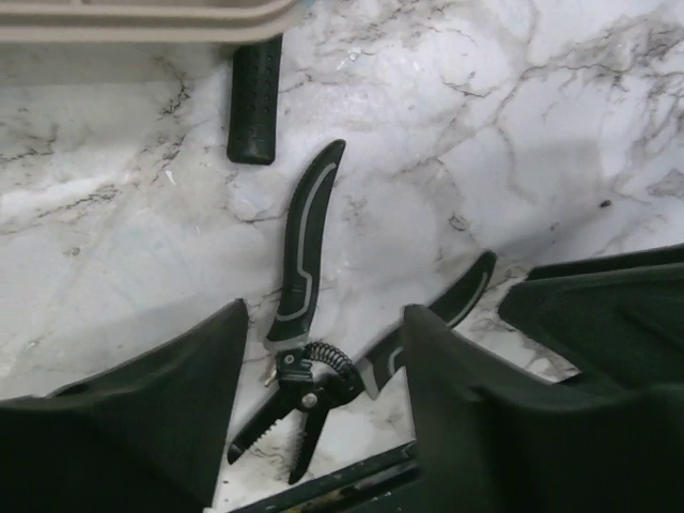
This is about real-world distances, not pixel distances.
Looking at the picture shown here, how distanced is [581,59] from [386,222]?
0.153m

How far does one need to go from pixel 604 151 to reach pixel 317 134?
0.184 m

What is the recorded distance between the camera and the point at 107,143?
17.1 centimetres

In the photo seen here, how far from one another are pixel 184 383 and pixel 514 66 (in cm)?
23.0

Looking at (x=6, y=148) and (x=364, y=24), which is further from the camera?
(x=364, y=24)

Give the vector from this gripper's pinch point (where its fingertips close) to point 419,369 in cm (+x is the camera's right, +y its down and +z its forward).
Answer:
(2.7, 1.0, -3.6)

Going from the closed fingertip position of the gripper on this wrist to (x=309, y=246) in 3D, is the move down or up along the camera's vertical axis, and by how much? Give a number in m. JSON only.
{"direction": "up", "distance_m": 0.026}

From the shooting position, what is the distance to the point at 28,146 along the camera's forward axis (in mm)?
162

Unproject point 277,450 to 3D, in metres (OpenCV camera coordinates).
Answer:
(-0.036, 0.100, 0.222)

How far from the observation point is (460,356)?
0.094 meters

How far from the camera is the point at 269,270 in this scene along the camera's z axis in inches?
7.98

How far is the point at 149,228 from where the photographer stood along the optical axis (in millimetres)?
182

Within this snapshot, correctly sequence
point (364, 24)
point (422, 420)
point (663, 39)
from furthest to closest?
1. point (663, 39)
2. point (364, 24)
3. point (422, 420)

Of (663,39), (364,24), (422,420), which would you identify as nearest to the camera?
(422,420)

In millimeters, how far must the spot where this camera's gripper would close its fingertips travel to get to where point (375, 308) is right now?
80

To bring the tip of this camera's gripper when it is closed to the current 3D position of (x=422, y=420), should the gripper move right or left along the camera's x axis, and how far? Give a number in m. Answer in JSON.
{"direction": "right", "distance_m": 0.027}

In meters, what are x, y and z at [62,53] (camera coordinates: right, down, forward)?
(-0.109, -0.080, 0.160)

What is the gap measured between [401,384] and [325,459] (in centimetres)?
5.9

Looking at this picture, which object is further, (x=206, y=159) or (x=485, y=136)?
(x=485, y=136)

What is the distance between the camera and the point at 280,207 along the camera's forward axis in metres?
0.199

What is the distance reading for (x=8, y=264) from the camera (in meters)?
0.167

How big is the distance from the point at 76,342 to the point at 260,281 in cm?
8.3

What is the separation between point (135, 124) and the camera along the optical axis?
173 millimetres

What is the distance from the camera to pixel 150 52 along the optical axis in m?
0.170

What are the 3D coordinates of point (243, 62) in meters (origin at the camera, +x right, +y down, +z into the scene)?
(-0.042, -0.082, 0.170)

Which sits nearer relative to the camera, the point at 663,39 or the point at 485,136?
the point at 485,136

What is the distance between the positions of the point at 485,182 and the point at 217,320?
17.3 cm
